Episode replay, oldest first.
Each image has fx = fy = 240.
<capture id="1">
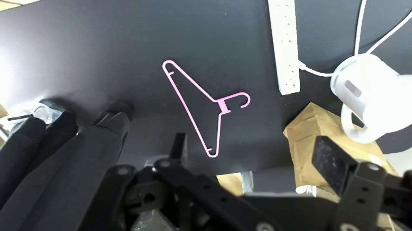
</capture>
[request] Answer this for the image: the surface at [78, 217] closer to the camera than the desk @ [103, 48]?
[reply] yes
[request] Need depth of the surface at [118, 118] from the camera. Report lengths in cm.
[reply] 58.2 cm
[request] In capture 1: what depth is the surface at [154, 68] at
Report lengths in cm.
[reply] 66.9 cm
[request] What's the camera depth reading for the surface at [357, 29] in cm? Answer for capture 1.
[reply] 59.4 cm
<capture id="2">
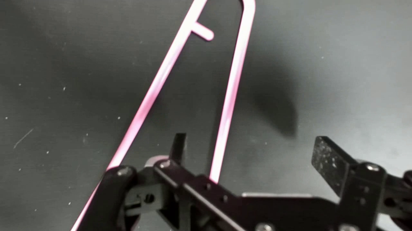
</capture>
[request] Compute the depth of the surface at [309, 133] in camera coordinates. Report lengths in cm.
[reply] 17.8 cm
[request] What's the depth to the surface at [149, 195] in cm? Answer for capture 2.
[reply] 11.3 cm
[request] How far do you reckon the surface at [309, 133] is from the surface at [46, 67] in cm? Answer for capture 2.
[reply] 20.5 cm
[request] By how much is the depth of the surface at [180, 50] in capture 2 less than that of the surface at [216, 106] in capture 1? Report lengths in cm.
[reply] 56.8 cm
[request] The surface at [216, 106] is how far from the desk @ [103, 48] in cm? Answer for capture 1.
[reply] 36.1 cm
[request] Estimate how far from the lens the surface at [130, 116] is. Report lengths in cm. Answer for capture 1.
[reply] 73.3 cm
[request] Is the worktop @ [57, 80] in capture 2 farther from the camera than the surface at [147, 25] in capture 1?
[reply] no
